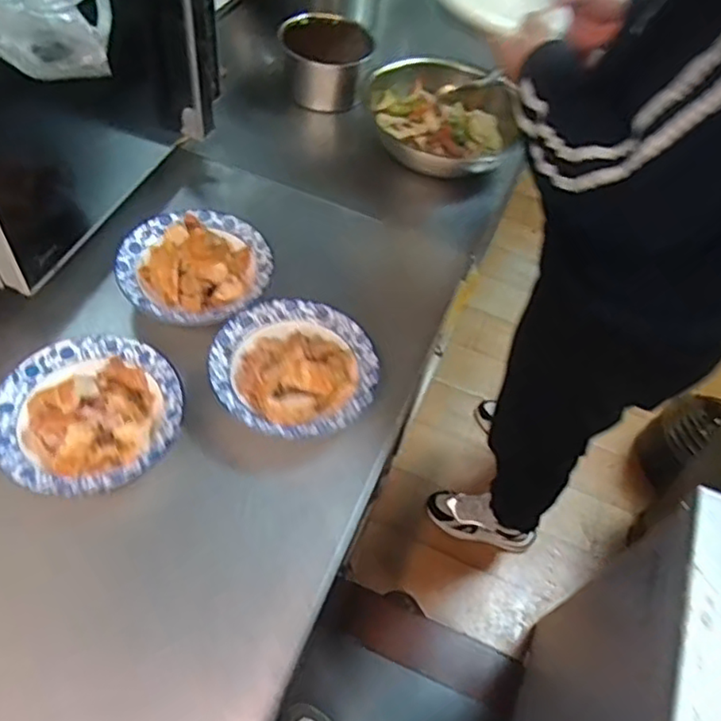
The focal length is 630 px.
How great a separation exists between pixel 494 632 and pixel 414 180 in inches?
34.94

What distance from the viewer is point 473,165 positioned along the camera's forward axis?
91.3 cm

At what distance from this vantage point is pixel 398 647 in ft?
4.03

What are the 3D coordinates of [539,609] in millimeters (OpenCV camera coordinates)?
(364, 506, 1288)

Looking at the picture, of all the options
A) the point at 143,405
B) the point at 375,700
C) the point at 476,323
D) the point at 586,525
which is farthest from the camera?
the point at 476,323

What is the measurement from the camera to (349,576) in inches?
50.50

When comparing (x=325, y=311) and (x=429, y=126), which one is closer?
(x=325, y=311)

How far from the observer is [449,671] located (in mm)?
1215

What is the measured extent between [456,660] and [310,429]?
0.83 m

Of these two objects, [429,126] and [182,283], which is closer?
[182,283]

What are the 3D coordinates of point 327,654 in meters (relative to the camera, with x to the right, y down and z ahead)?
(-0.062, 0.558, 1.201)

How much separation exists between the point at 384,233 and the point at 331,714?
0.87 metres

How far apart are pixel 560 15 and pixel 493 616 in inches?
42.00

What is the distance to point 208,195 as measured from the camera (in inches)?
34.13

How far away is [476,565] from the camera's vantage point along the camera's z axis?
1.33 meters

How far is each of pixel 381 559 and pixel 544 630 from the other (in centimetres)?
34.3

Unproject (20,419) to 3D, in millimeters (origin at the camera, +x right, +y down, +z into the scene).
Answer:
(-318, 55, 592)

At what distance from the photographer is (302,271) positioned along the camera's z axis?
86.7cm

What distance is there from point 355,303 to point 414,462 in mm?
700

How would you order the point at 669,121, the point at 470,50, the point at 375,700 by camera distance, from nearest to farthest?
the point at 669,121
the point at 470,50
the point at 375,700

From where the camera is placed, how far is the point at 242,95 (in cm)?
96.4

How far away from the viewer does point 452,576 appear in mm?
1321

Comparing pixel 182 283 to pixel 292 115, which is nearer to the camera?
pixel 182 283
